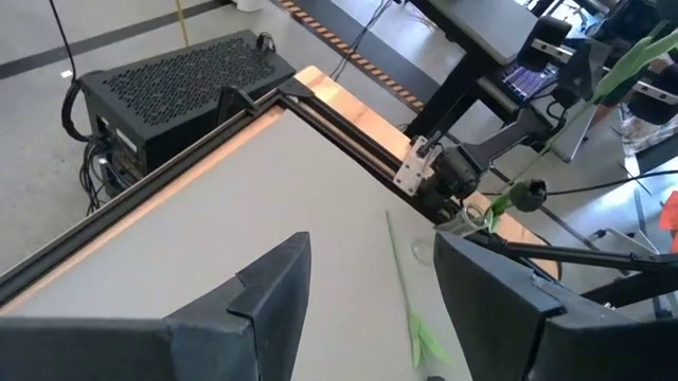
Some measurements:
The actual distance between the surface at (585, 202) and the surface at (391, 220) is close to 9.3 feet.
In this photo, of the surface at (585, 202) and the surface at (632, 124), the one closer to the camera is the surface at (585, 202).
From where the picture was taken, the surface at (391, 220) is about 2.1 feet away.
